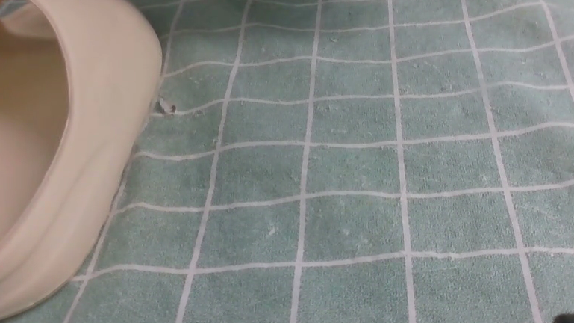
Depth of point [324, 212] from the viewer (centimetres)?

Around 31.8 centimetres.

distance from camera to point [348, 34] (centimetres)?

Around 43.7 centimetres.

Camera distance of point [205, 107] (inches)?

Around 15.7 inches.

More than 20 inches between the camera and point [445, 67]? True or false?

False.

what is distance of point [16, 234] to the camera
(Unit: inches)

Around 11.4 inches.

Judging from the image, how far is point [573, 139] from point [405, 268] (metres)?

Around 0.117 metres.

